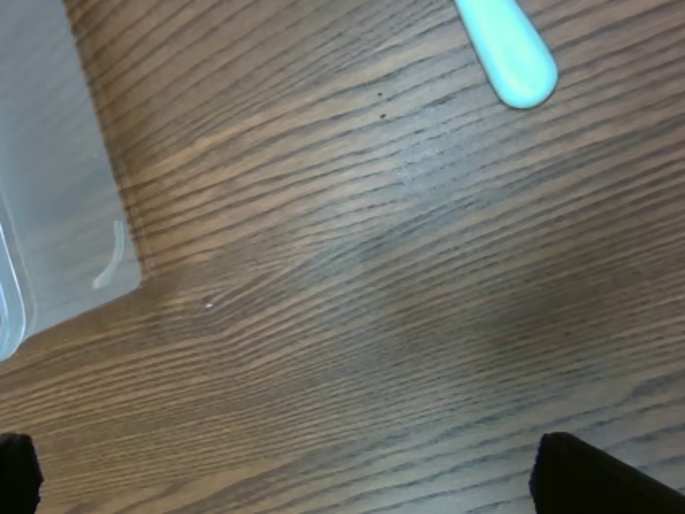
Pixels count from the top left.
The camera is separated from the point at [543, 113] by 0.216 meters.
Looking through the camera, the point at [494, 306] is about 0.228 meters away.
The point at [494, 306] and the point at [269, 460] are 0.133 meters apart.
